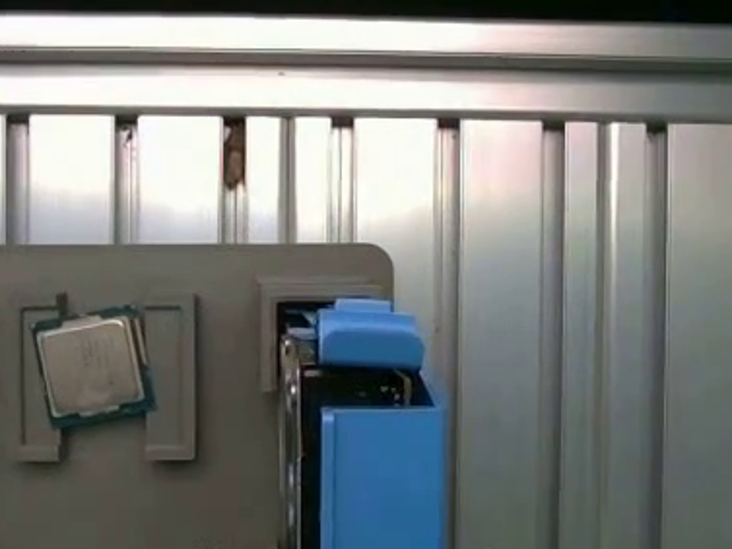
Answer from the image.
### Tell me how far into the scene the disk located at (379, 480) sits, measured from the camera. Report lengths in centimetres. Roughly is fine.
Approximately 13 cm

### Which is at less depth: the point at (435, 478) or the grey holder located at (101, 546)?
The point at (435, 478)

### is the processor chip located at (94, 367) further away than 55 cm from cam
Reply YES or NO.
NO

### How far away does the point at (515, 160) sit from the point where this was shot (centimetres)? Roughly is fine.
Approximately 29 cm

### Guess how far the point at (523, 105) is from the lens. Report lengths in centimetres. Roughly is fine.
Approximately 29 cm

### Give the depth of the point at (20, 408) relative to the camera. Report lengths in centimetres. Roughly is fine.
Approximately 26 cm

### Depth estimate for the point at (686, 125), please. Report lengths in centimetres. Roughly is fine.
Approximately 30 cm

